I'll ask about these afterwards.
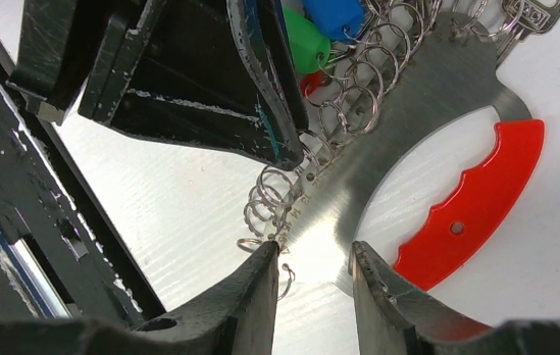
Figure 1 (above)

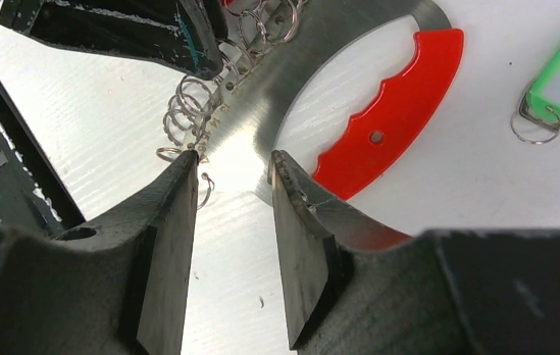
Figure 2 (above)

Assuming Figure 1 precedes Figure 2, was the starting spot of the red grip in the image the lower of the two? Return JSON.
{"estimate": "yes"}

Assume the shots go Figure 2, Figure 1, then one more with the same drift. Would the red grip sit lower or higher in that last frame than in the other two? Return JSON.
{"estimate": "lower"}

